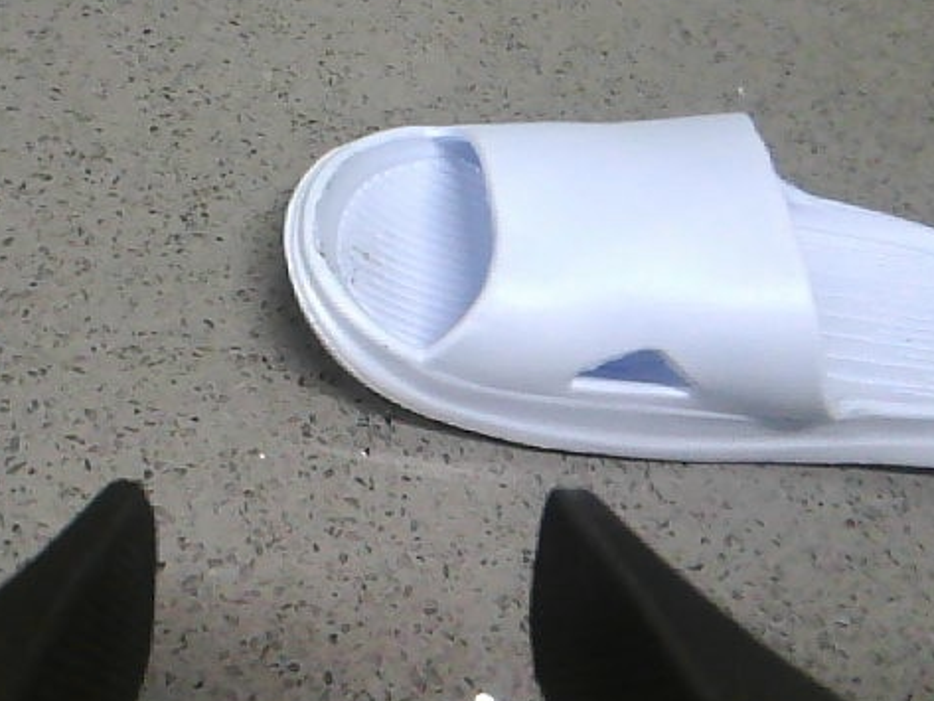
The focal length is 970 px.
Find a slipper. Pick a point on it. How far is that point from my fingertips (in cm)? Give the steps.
Where the fingertips would meet: at (351, 553), depth ≈ 11.6 cm
Slipper: at (619, 287), depth ≈ 23.1 cm
Ahead = object depth - fingertip depth = 23.1 - 11.6 = 11.5 cm
Right of the fingertips ≈ 6.3 cm
Down from the fingertips ≈ -3.1 cm
Straight-line distance = sqrt(ahead^2 + right^2 + down^2) = sqrt(11.5^2 + 6.3^2 + (-3.1)^2) = 13.5 cm
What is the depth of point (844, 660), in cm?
24.5
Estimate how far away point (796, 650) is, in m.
0.243
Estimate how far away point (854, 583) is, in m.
0.260
